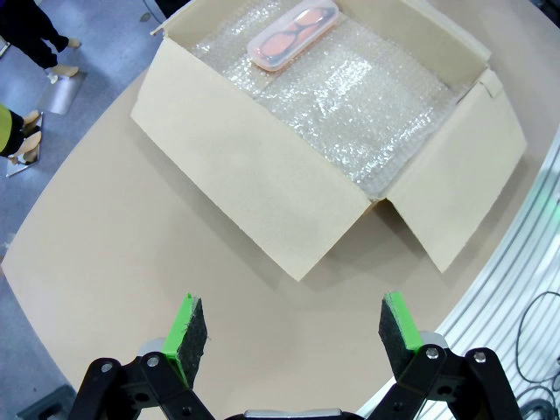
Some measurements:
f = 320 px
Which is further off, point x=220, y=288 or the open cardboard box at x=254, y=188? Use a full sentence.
Comparing the open cardboard box at x=254, y=188 and point x=220, y=288, the more distant object is point x=220, y=288.
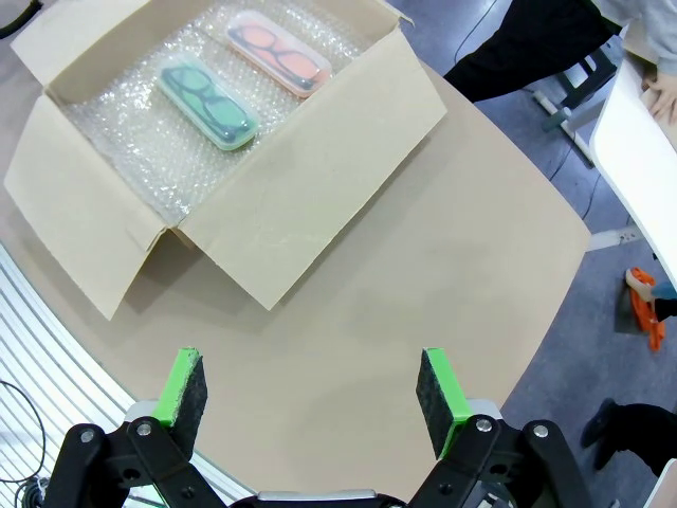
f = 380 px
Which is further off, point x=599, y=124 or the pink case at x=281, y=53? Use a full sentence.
Comparing the pink case at x=281, y=53 and point x=599, y=124, the more distant object is point x=599, y=124.
